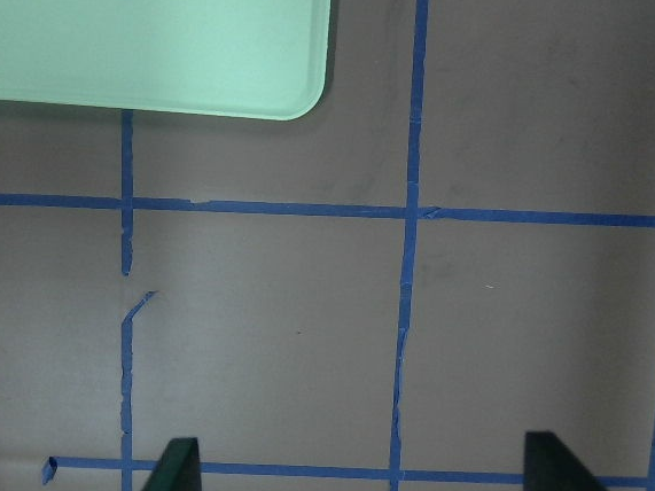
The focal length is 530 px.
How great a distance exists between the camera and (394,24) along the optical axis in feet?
1.445

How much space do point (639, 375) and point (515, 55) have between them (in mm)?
299

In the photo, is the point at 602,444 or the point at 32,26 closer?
the point at 32,26

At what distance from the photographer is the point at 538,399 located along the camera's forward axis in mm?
473

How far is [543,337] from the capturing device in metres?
0.468

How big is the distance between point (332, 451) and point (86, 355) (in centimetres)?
23.4

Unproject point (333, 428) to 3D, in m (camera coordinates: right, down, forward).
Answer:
(0.005, 0.163, 0.472)

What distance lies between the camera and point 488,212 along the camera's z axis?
45.6 centimetres

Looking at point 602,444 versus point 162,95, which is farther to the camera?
point 602,444

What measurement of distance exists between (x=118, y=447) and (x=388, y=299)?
275 mm

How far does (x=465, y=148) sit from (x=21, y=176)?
1.234ft

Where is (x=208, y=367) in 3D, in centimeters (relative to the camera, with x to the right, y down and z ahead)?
(-10.5, 10.8, 46.5)

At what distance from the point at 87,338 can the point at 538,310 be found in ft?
1.294

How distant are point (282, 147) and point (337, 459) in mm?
280

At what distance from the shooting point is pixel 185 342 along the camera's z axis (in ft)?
1.518

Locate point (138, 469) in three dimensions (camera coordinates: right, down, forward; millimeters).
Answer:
(-171, 202, 473)

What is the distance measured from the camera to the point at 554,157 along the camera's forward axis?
453 mm

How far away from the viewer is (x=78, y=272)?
0.456 meters

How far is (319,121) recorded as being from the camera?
0.447 metres

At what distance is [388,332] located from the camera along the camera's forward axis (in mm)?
465

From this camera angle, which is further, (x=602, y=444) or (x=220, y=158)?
(x=602, y=444)
